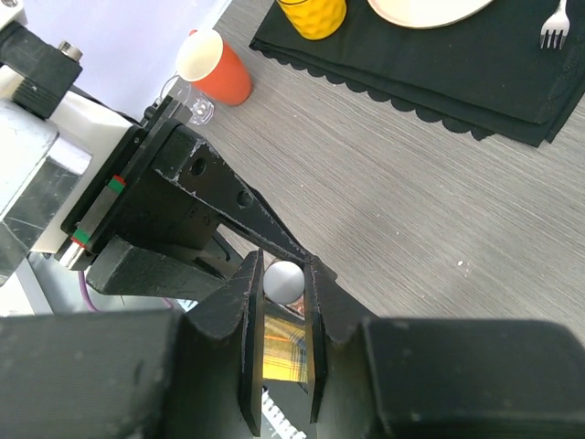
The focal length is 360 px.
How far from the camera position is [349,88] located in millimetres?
517

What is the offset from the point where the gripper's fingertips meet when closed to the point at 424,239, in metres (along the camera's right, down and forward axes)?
(0.163, 0.007, 0.288)

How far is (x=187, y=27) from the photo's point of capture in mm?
678

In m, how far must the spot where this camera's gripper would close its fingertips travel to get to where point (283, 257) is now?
0.040

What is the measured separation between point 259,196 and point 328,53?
1.368 feet

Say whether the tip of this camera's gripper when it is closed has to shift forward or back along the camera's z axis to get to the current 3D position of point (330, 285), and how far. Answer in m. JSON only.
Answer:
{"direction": "back", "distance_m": 0.045}

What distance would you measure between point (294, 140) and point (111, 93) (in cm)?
38.0

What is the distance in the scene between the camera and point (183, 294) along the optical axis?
0.165 m

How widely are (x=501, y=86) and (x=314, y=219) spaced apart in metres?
0.282

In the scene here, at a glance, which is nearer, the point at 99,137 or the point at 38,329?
the point at 38,329

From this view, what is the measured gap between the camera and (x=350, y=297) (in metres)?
0.095

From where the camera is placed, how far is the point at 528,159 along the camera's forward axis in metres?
0.406

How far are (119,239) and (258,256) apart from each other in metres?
0.052

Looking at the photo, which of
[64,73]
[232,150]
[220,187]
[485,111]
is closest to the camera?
[64,73]

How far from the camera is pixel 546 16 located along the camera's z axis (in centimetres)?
41.8

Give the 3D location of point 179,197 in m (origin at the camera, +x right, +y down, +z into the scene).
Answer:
(-0.054, -0.010, 0.168)

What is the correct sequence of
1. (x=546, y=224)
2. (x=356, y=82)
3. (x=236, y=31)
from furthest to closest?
1. (x=236, y=31)
2. (x=356, y=82)
3. (x=546, y=224)

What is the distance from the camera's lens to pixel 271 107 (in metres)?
0.569

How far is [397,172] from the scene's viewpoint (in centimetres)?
46.6

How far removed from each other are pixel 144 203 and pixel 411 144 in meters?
0.394

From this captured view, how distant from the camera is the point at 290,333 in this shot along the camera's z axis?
0.434 meters

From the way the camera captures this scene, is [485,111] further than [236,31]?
No

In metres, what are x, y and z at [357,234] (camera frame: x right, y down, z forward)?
(0.084, 0.020, 0.472)

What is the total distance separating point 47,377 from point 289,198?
49.7cm

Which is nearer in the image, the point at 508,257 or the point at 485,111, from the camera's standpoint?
the point at 508,257

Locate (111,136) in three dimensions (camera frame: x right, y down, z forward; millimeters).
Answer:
(-69, -31, 133)

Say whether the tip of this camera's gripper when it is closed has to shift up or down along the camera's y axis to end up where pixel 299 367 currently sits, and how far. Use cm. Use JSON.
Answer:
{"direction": "down", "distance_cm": 16.1}
